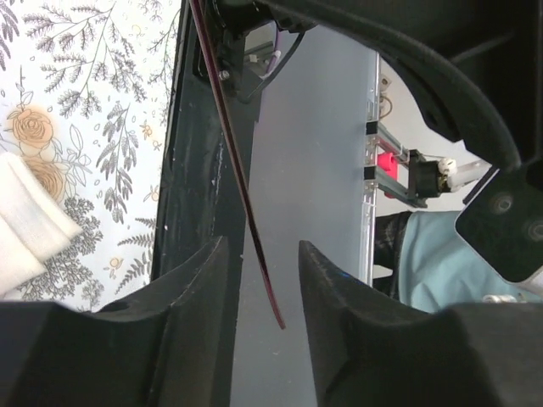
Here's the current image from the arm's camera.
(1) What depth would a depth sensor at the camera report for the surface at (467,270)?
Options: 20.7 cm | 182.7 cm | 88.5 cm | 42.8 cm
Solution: 88.5 cm
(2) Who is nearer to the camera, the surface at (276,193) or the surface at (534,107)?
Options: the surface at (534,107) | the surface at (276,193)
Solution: the surface at (534,107)
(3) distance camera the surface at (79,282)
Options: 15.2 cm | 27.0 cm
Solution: 27.0 cm
